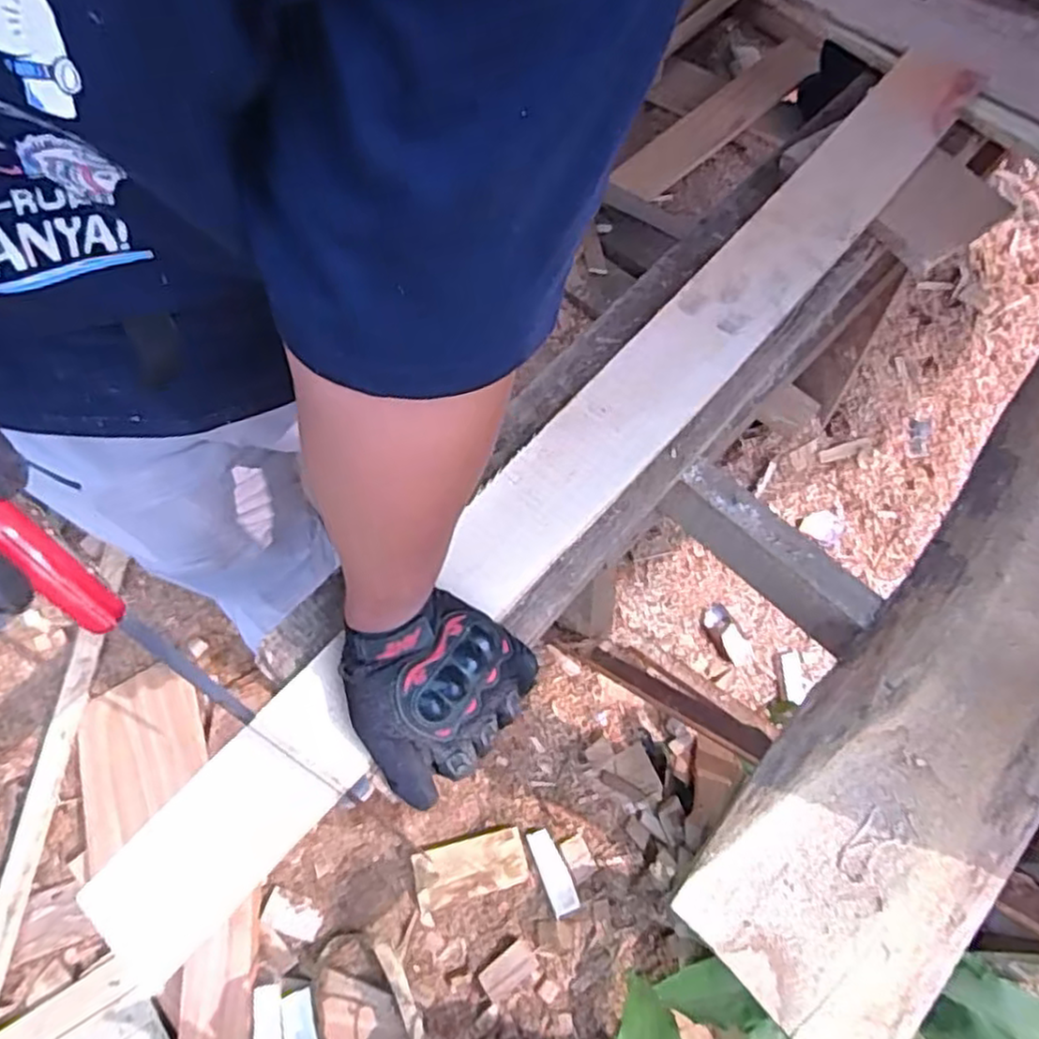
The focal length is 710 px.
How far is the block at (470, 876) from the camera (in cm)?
107.4
